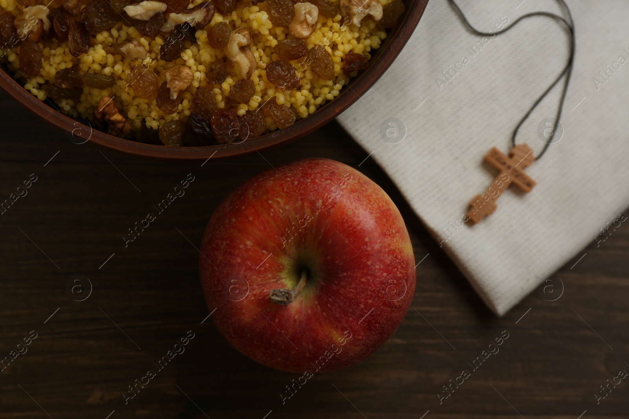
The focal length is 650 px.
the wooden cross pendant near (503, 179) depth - 0.297 m.
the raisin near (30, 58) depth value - 0.237 m.
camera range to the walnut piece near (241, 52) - 0.241 m.
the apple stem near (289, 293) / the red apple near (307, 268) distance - 0.027 m.
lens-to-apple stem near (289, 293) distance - 0.228 m.
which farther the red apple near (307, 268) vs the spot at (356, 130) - The spot at (356, 130).
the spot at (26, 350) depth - 0.296 m.
